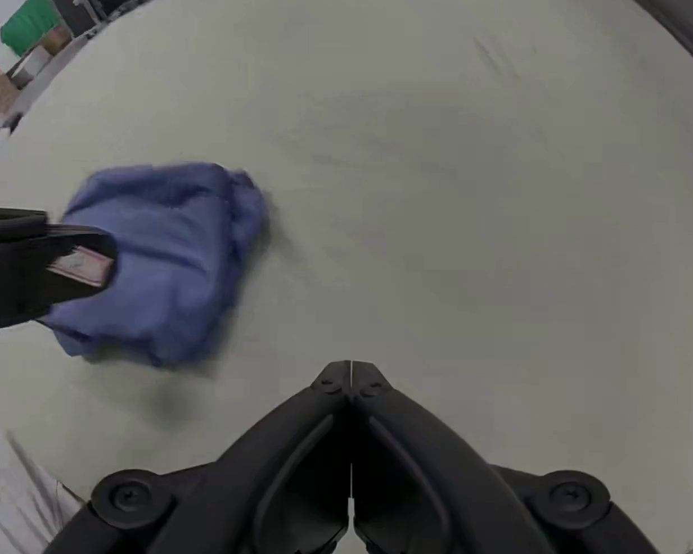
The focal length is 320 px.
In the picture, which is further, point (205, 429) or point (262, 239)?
point (262, 239)

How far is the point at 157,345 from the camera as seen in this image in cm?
21.2

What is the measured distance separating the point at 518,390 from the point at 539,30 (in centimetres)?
48.9

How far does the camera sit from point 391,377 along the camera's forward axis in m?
0.20

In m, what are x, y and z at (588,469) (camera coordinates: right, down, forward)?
(0.161, 0.138, 0.153)

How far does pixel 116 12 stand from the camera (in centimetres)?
302.2

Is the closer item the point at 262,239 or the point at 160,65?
the point at 262,239

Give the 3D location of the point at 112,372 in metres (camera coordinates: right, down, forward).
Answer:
(-0.214, 0.096, 0.240)

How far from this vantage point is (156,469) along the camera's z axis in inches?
7.98

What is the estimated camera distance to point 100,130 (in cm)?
41.3

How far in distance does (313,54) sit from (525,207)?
0.34 metres

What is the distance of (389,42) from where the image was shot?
1.132ft

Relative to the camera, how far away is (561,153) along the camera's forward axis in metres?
0.24

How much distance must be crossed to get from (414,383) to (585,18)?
0.65 metres

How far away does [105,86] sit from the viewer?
1.642ft

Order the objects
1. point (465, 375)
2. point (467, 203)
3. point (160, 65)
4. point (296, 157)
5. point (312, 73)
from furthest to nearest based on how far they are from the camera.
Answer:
point (160, 65) → point (312, 73) → point (296, 157) → point (467, 203) → point (465, 375)

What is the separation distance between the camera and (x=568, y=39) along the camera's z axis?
30.5 cm

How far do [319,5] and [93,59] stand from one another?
2.859 ft

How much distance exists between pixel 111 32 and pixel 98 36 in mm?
255

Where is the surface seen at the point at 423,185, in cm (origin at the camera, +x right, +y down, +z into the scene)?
(6.4, -7.5, 25.3)

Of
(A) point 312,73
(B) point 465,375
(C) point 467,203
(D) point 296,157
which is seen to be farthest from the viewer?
(A) point 312,73

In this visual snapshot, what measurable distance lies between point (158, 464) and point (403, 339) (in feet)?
0.72

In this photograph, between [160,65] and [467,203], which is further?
[160,65]
